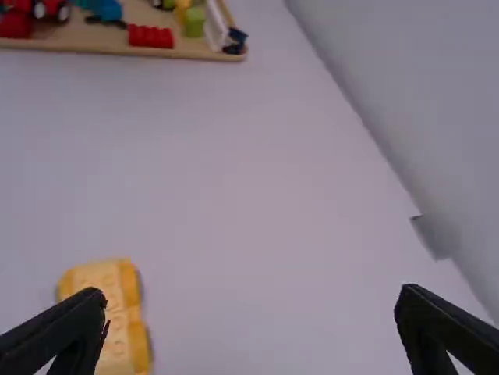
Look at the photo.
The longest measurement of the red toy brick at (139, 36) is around 6.2 centimetres.
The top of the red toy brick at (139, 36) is 2.6 centimetres above the table.
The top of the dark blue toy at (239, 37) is 3.6 centimetres above the table.
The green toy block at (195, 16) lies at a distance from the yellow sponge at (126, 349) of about 47.9 centimetres.
